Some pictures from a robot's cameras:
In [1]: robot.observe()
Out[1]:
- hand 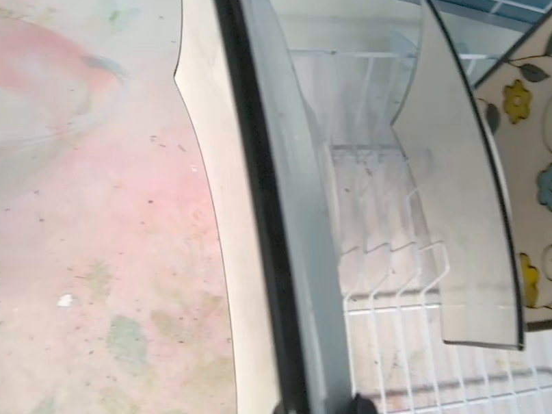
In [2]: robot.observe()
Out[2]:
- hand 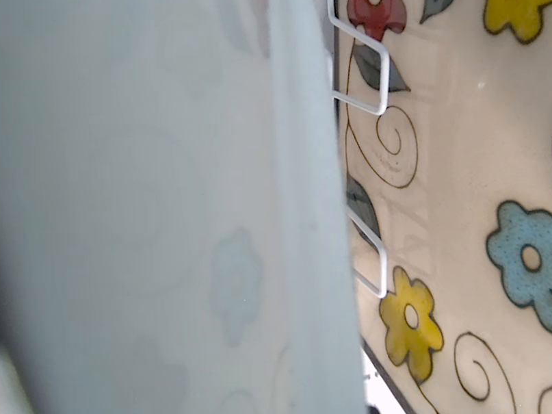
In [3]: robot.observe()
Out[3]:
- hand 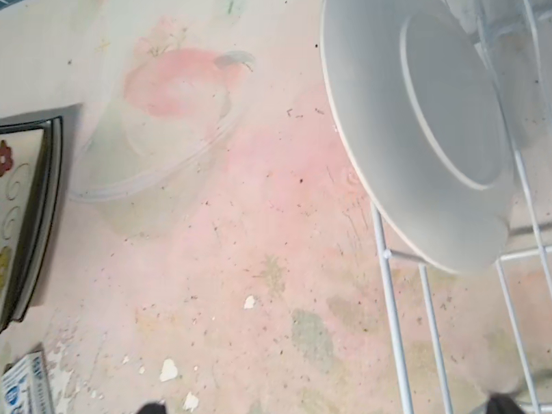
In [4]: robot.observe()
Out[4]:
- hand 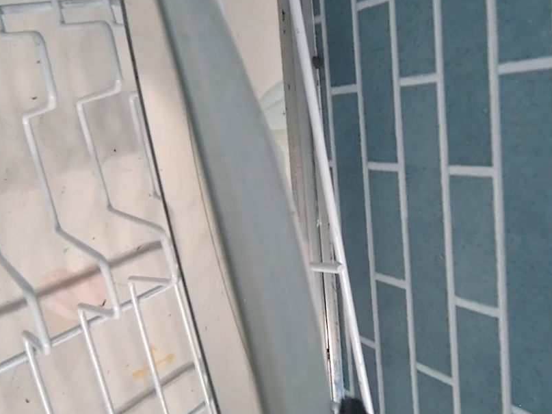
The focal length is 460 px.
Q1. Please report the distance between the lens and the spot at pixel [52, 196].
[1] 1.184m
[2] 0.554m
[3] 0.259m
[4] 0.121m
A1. 3

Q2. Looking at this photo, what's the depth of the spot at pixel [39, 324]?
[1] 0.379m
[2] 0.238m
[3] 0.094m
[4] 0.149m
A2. 2

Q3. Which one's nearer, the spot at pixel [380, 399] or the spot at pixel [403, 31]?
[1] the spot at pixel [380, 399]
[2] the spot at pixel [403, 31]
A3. 2

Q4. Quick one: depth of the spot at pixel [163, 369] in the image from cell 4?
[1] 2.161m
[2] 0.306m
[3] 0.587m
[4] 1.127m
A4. 2

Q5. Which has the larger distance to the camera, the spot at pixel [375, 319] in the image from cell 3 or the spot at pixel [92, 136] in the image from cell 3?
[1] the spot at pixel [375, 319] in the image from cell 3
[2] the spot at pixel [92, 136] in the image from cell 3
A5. 2

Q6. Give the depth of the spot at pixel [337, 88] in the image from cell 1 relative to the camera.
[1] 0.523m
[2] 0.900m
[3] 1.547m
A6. 1

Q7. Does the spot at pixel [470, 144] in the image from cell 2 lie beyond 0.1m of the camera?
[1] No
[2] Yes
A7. 2

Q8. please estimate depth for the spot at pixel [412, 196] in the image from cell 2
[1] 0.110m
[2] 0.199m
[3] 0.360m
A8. 2

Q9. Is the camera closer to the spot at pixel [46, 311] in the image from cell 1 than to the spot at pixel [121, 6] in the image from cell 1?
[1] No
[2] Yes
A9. 2

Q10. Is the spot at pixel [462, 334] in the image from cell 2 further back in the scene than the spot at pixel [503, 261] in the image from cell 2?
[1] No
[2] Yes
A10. 2

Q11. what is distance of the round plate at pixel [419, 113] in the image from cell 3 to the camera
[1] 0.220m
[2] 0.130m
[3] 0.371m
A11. 1

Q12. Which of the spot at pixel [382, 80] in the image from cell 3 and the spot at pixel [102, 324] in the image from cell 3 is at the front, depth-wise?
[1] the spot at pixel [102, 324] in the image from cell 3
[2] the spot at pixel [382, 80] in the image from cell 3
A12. 2

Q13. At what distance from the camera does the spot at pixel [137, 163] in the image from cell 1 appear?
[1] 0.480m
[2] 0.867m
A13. 1

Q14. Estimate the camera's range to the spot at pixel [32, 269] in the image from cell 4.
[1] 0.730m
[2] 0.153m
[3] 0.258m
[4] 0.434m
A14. 3

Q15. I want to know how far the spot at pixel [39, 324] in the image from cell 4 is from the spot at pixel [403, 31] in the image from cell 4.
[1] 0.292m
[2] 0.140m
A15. 1

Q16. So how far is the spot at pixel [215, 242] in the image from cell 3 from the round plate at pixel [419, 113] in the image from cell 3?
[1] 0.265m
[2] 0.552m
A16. 1

